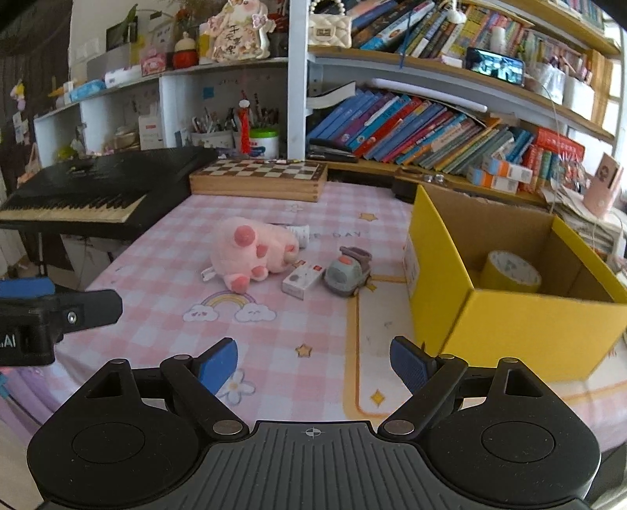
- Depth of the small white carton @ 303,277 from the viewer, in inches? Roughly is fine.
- ~14in
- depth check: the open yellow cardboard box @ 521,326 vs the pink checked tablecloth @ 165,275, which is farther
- the pink checked tablecloth
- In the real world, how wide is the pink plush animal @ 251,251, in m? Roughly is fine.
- ~0.10m
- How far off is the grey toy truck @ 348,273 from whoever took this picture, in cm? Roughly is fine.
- ~33cm
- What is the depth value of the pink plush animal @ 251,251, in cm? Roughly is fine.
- ~32cm
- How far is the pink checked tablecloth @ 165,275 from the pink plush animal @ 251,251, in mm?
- ~144mm
